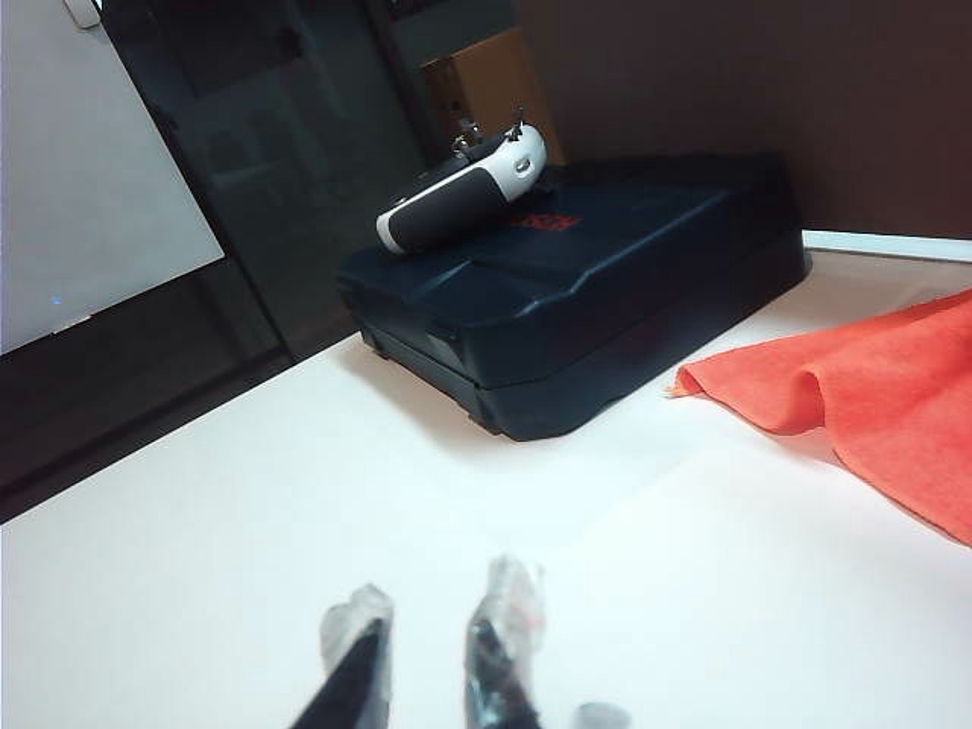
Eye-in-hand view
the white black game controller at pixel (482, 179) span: 16.0 cm
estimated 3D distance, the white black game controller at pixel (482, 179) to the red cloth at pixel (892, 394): 34.6 cm
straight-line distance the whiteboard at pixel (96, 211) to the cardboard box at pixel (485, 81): 132.2 cm
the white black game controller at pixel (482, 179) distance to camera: 56.1 cm
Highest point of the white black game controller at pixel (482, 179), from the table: 15.2 cm
